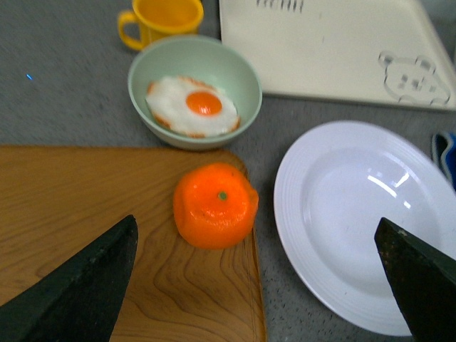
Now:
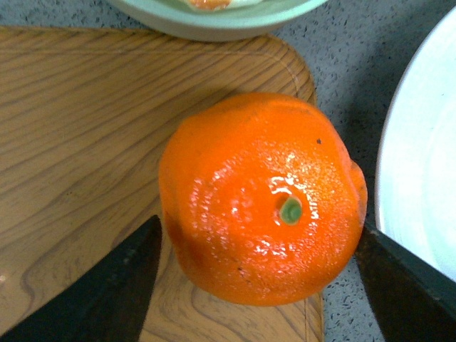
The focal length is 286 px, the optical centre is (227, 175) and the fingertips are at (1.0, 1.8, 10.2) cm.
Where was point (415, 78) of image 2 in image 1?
[287, 161]
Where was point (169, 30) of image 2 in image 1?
[178, 145]
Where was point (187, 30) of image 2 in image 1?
[186, 144]
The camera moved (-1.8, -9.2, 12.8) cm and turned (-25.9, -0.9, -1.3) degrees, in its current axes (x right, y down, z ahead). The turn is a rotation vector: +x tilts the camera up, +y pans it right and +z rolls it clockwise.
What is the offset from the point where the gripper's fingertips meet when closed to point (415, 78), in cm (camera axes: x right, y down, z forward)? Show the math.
Same point in image 1: (287, 161)
Lens distortion: small
With the camera's turn undone = (287, 161) rotated by (25.9, 0.9, 1.3) degrees = (302, 20)
Shift in x = 302 − 415 = -113 px
Pixels from centre = 302 − 227 = 75 px
Depth = (focal length × move right − pixels from centre × move ahead) / shift = (286 × (-1.8) − 75 × 12.8) / (-113) = (-514.8 − 960) / (-113) = -1474.8 / (-113) = 13.1 cm
Right of the camera = (x − centre x) × depth / focal length = (415 − 227) × 13.1 / 286 = 8.6 cm
Down from the camera = (y − centre y) × depth / focal length = (78 − 175) × 13.1 / 286 = -4.4 cm
From the fingertips = (right, down, depth) − fingertips = (8.6, -4.4, 13.1) − (1.0, 1.8, 10.2) = (7.6, -6.2, 2.9) cm
Would the fingertips close on that exact spot? no
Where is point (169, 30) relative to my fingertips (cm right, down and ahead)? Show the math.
Same point in image 1: (178, 145)
Lens distortion: small
With the camera's turn undone = (178, 145) rotated by (25.9, 0.9, 1.3) degrees = (177, -4)
Shift in y = -4 − 30 = -34 px
Pixels from centre = -4 − 175 = -179 px
Depth = (focal length × move down − pixels from centre × move ahead) / shift = (286 × (-9.2) − (-179) × 12.8) / (-34) = (-2631.2 − (-2291.2)) / (-34) = -340 / (-34) = 10.0 cm
Right of the camera = (x − centre x) × depth / focal length = (169 − 227) × 10.0 / 286 = -2.0 cm
Down from the camera = (y − centre y) × depth / focal length = (30 − 175) × 10.0 / 286 = -5.1 cm
From the fingertips = (right, down, depth) − fingertips = (-2.0, -5.1, 10.0) − (1.0, 1.8, 10.2) = (-3.0, -6.9, -0.2) cm
Would the fingertips close on that exact spot? no
